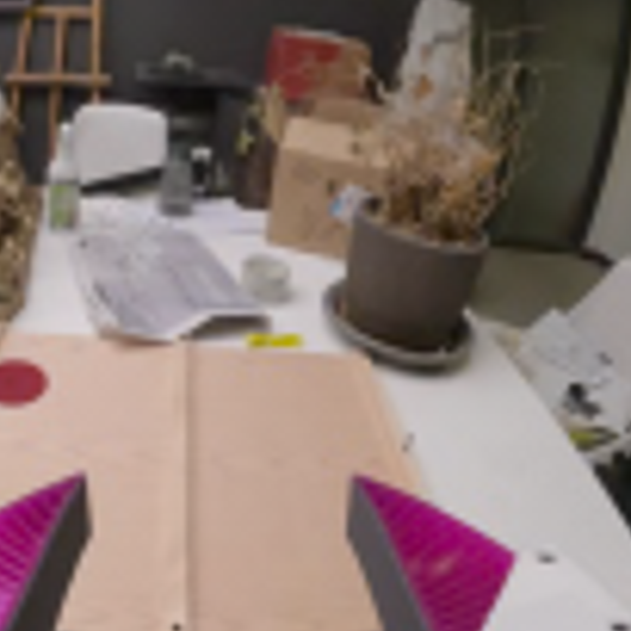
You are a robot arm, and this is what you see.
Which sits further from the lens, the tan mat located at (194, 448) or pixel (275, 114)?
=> Pixel (275, 114).
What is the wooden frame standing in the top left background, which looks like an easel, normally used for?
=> Holding up artwork
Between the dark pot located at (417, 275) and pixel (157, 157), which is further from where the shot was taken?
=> I'd go with pixel (157, 157).
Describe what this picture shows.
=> A gripper with two magenta-faced fingers is over a cluttered white table with a flat board, papers, a cardboard box and a dried plant in a pot.
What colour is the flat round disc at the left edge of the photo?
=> Red
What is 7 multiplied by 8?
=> Seven multiplied by eight is 56.
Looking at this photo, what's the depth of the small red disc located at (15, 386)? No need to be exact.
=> 24 inches, roughly.
